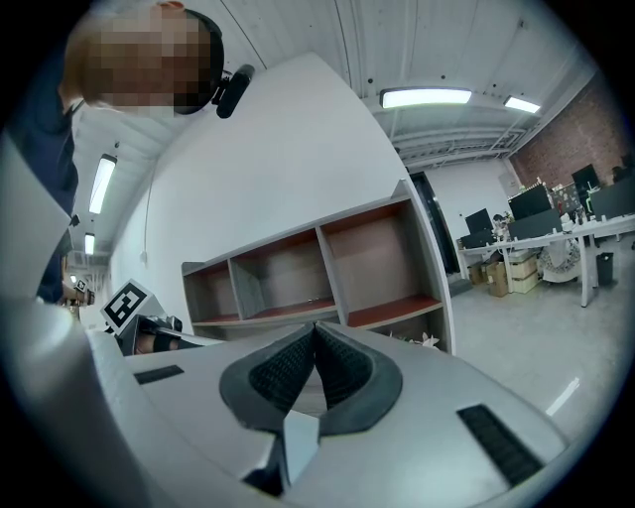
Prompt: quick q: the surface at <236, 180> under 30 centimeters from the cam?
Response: No.

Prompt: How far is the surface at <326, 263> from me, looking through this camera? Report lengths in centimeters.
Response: The camera is 36.3 centimeters from the surface at <326, 263>.

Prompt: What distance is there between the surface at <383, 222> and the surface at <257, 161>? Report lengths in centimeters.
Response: Close to 60.5 centimeters.

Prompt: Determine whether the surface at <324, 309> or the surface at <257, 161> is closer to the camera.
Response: The surface at <324, 309>.

